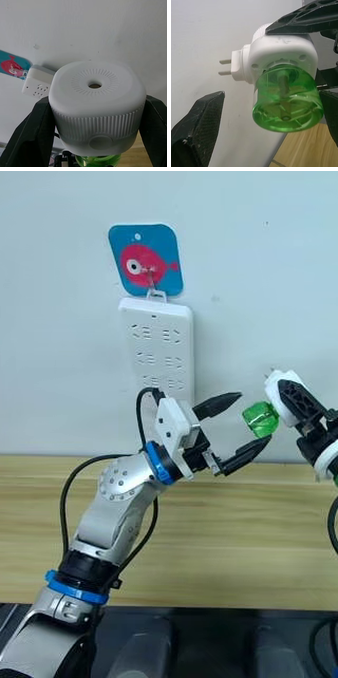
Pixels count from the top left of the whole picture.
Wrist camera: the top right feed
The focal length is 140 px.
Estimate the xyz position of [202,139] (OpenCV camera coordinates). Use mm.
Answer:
(-25, 26, 65)

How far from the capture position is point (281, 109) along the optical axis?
86 mm

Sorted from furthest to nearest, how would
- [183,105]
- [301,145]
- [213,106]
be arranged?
[301,145], [183,105], [213,106]

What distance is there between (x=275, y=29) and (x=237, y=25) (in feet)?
0.541

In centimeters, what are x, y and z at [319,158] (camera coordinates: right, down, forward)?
(17.6, 20.3, 36.3)

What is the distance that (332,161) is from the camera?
13.62 inches

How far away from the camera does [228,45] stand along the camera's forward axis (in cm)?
22.4

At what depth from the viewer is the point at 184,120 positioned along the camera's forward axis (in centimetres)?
6.6

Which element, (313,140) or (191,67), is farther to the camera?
(313,140)

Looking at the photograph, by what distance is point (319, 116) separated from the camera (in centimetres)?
8.5

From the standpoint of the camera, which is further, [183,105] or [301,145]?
[301,145]

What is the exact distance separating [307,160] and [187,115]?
15.41 inches

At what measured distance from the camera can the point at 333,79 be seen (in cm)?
13.5

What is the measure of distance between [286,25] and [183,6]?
13.4cm

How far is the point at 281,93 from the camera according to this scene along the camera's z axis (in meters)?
0.083

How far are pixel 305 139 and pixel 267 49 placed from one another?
436 mm

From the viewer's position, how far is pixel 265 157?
0.359 metres

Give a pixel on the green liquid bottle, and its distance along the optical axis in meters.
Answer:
(287, 101), 0.081 meters
